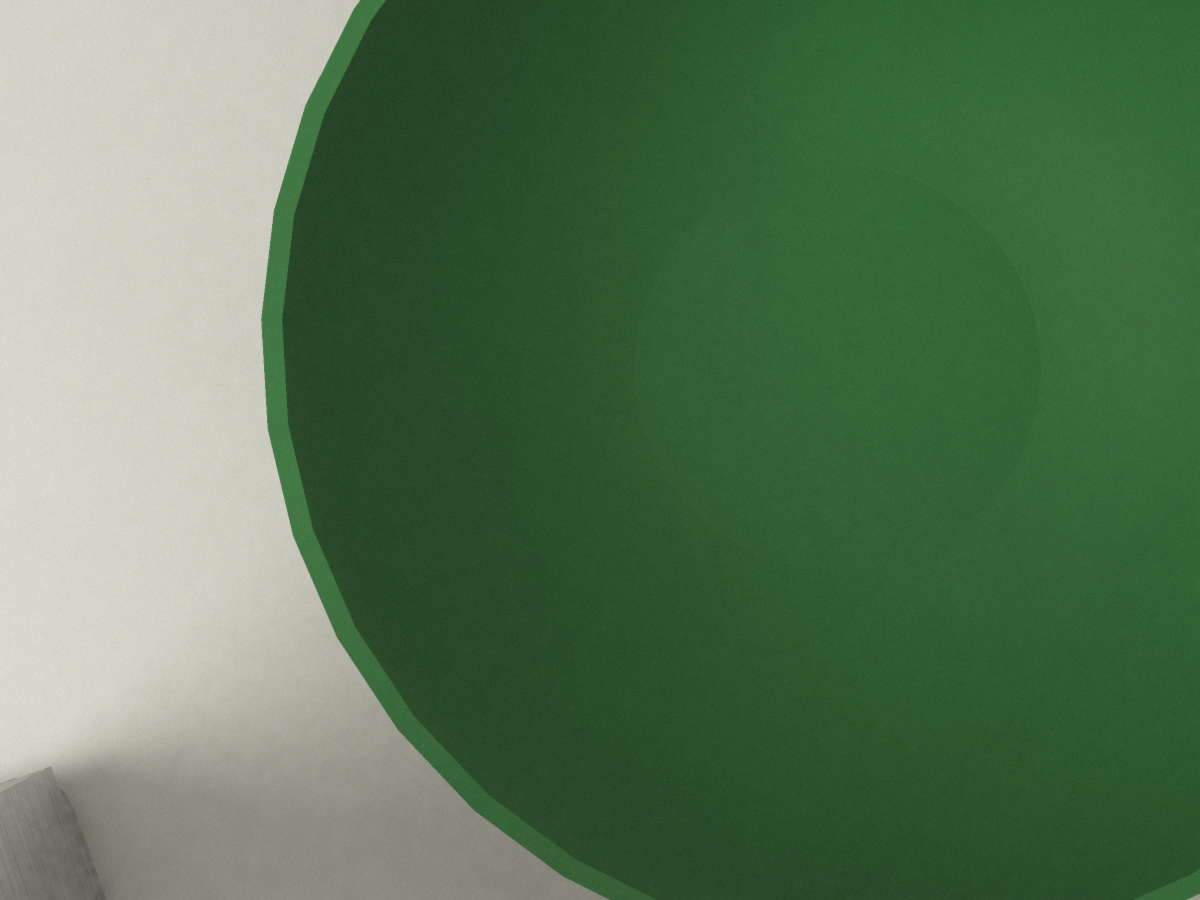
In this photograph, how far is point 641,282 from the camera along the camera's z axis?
1.047ft

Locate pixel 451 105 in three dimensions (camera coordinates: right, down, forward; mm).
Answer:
(-24, -56, 290)

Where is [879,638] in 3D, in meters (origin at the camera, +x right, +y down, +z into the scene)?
(0.049, 0.033, 0.314)

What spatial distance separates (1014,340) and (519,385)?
8.9 centimetres

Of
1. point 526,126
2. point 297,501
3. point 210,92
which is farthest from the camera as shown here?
point 210,92

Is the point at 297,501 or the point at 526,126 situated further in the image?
the point at 526,126

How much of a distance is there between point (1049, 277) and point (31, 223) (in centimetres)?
18.4

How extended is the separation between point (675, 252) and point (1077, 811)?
11.7 centimetres

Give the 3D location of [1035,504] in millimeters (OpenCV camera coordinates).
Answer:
(77, 10, 316)

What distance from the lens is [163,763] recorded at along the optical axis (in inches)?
12.66

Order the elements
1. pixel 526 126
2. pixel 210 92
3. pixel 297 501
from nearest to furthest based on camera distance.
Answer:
pixel 297 501, pixel 526 126, pixel 210 92

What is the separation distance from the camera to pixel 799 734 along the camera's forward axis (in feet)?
0.994

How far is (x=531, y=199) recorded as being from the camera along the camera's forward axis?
30.9cm

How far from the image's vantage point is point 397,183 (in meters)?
0.286

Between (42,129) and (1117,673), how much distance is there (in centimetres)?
21.2

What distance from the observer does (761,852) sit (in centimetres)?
28.0

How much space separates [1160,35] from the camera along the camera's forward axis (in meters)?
0.296

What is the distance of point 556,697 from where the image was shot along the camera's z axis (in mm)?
292

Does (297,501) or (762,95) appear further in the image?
(762,95)

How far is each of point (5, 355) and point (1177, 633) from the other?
0.692 ft

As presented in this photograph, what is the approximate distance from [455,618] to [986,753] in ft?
0.299

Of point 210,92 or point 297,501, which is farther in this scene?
point 210,92

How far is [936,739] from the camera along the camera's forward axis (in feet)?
0.987
